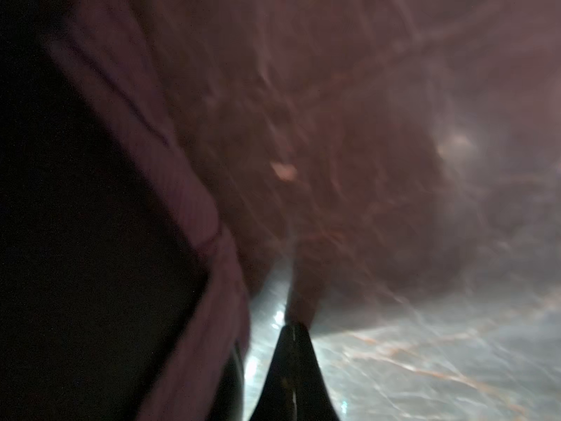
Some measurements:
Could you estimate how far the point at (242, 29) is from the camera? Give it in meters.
0.049 meters.
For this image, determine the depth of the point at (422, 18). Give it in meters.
0.041 meters.
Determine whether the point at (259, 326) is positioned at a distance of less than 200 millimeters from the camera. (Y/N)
Y.
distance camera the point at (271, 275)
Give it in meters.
0.083 meters.
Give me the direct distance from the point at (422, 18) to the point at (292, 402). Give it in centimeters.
8.5 centimeters.
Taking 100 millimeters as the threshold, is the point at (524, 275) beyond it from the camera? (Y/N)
N.
